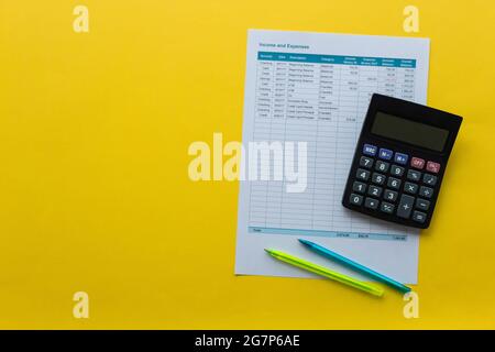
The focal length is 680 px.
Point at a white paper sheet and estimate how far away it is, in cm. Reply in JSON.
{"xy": [330, 131], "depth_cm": 82.5}
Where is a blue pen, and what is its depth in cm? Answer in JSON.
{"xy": [354, 265], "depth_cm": 81.4}
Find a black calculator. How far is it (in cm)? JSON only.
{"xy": [400, 161], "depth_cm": 80.1}
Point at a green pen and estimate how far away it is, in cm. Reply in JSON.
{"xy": [325, 272], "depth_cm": 81.4}
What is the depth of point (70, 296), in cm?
82.1
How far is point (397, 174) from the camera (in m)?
0.801
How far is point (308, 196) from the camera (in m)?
0.825
